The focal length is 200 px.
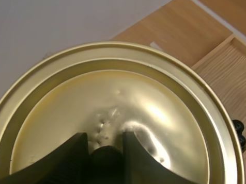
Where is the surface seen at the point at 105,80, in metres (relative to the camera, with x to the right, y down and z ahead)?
(-0.013, -0.009, 0.149)

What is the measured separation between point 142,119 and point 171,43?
0.293 meters

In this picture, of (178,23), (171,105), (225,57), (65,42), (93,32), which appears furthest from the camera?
(178,23)

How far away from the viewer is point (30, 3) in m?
0.229

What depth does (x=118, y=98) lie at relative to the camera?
14.7 cm

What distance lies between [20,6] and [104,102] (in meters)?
0.161

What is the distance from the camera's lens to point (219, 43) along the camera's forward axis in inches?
15.92

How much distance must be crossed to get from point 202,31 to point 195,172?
35.4 centimetres

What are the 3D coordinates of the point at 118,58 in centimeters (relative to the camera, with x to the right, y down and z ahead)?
(-0.3, -2.3, 14.4)

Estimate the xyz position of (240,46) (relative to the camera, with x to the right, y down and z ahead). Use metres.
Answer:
(0.229, -0.088, 0.381)

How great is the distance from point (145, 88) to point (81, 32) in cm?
21.9

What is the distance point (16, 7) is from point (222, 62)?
341mm

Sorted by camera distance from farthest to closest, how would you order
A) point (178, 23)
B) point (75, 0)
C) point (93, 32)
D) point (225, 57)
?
point (178, 23) → point (225, 57) → point (93, 32) → point (75, 0)

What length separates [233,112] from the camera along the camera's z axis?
33.2cm

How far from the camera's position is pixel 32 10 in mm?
238

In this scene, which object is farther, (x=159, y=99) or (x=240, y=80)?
(x=240, y=80)

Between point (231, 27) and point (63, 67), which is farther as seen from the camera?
point (231, 27)

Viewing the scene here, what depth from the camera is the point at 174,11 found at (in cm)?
43.6

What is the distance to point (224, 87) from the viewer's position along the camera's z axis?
352 millimetres

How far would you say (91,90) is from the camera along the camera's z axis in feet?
0.487

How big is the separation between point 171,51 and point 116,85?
0.273 metres

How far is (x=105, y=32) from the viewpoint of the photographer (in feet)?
1.222
